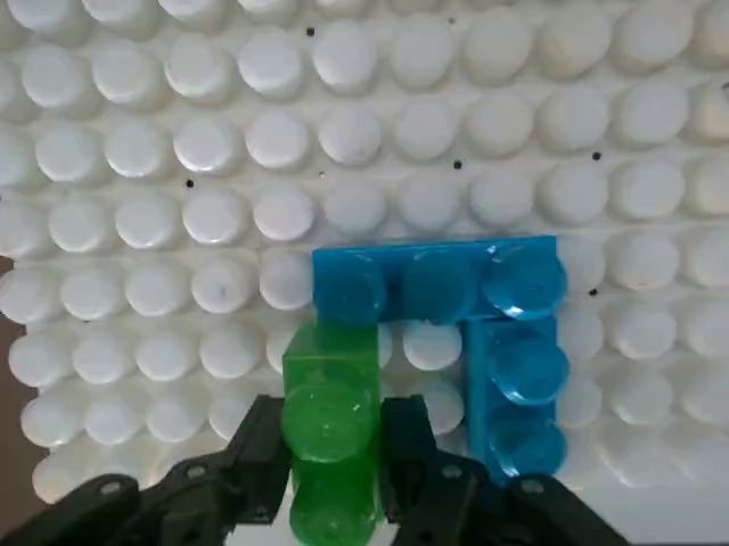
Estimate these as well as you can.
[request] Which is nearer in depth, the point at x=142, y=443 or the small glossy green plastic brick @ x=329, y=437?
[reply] the small glossy green plastic brick @ x=329, y=437
